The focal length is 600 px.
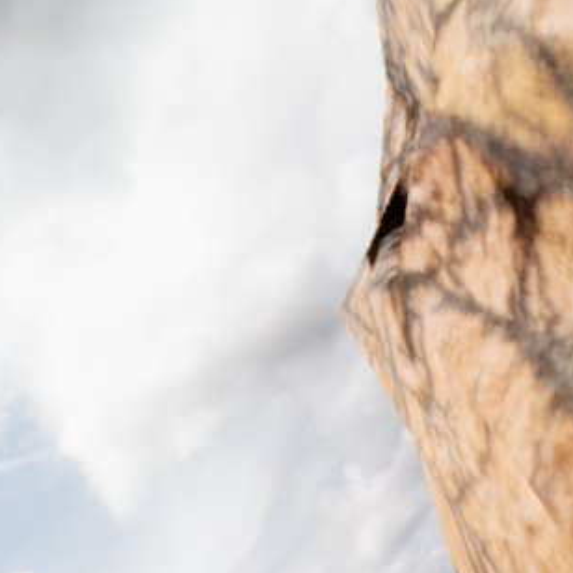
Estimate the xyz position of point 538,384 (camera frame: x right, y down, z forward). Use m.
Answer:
(1.28, 0.48, 3.08)

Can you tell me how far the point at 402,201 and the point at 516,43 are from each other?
4121 millimetres

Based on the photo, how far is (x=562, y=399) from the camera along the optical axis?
115 inches

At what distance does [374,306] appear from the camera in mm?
5393

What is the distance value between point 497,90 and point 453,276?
1.24 meters

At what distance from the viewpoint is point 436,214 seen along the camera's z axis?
148 inches

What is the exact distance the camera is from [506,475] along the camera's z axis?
139 inches

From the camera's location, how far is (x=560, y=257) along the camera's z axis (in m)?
2.85

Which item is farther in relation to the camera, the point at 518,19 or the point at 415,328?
the point at 415,328

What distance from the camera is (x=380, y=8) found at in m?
7.17

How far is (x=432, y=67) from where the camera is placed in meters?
3.35

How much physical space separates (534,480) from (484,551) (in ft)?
5.25

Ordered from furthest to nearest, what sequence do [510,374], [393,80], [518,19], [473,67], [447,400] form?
1. [393,80]
2. [447,400]
3. [510,374]
4. [473,67]
5. [518,19]

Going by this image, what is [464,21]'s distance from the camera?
2986mm

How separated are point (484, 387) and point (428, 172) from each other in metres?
1.32

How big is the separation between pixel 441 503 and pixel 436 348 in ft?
12.9

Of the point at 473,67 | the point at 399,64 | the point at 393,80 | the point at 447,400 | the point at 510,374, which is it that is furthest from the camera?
the point at 393,80

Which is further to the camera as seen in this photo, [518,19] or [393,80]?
[393,80]

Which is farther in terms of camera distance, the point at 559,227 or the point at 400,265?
the point at 400,265

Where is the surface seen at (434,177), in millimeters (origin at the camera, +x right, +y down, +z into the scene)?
(923, -680, 3658)

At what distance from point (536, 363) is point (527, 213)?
0.77 m

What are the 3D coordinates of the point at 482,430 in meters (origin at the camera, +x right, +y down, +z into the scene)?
(1.19, 0.85, 3.69)

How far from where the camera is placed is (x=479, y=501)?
13.5 feet
